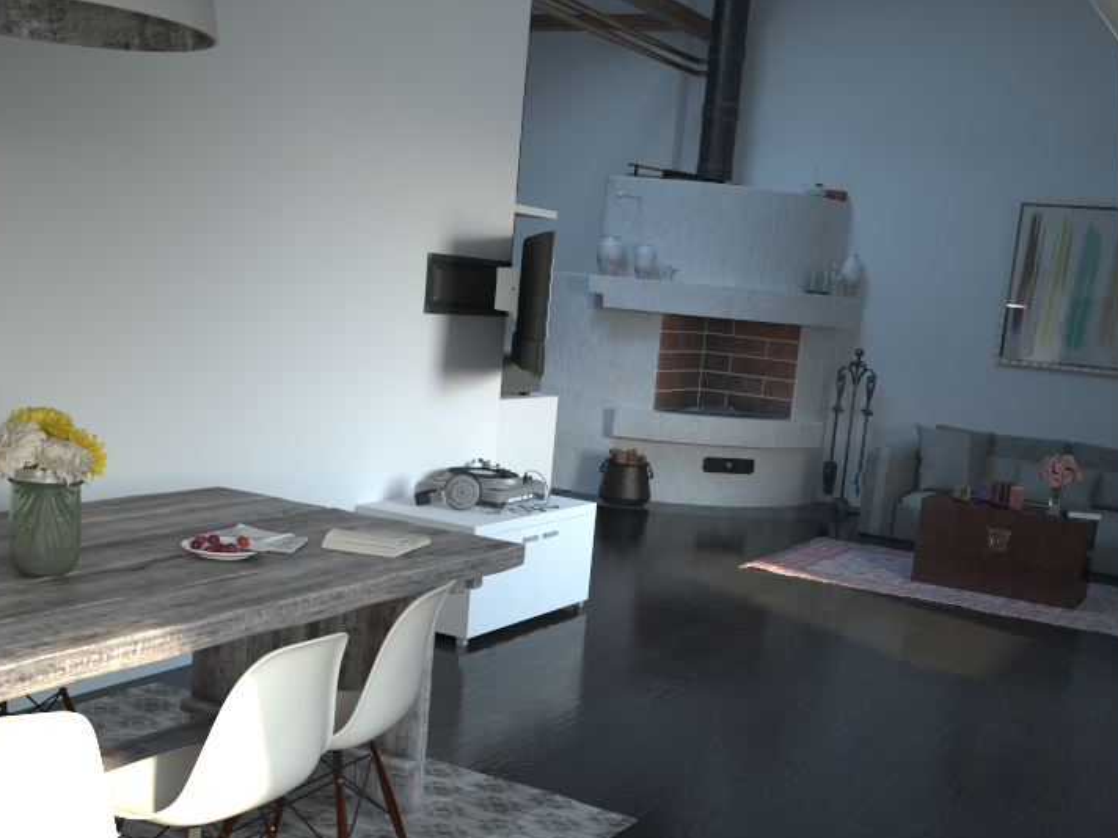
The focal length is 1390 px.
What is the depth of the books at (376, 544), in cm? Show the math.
Edges: (327, 533), (428, 545)
True size: about 26.9 cm
Size in pixels = sqrt((428 - 327)^2 + (545 - 533)^2) = 102 px
Depth = focal length * true size / size in pixels = 1390 * 26.9 / 102 = 366.6 cm
